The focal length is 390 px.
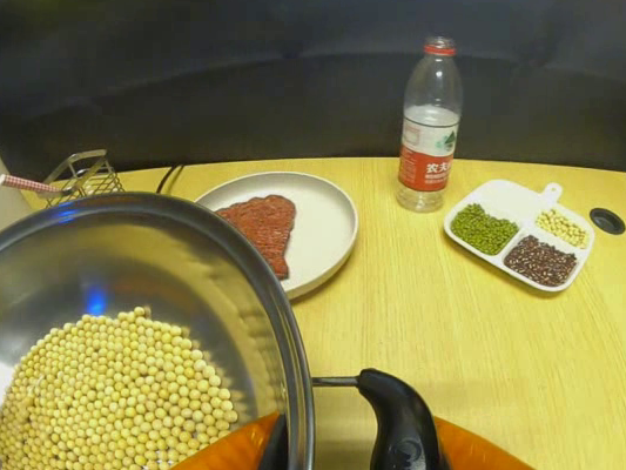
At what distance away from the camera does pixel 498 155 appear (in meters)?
0.521

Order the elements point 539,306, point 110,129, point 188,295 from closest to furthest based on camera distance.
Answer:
point 188,295 → point 539,306 → point 110,129

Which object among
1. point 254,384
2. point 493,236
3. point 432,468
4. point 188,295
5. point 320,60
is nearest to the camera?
point 432,468

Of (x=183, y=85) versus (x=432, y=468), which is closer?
(x=432, y=468)

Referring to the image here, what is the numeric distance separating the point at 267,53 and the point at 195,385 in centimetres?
45.2

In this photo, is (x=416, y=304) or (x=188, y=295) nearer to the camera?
(x=188, y=295)

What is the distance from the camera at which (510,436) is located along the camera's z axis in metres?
0.219

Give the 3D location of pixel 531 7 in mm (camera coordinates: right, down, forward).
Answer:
(271, -349, 344)

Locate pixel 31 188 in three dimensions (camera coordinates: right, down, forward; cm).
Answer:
(-35.7, -7.5, 37.5)

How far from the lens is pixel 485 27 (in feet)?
1.255

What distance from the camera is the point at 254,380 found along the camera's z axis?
6.56 inches

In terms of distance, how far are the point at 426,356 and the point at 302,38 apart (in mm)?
444

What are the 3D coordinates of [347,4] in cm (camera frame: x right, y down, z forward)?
(3.5, -33.0, 38.8)

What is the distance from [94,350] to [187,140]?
44.0cm

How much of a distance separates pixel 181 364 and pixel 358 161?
446 millimetres

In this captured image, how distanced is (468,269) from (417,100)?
0.683 feet

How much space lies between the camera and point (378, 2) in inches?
15.07

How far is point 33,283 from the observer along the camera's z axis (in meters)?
0.202

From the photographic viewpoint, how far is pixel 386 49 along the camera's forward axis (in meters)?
0.430

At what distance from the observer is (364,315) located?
1.116ft

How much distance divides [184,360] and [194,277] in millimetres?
54

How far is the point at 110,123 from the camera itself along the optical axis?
53.0 cm

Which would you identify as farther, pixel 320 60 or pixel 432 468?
pixel 320 60
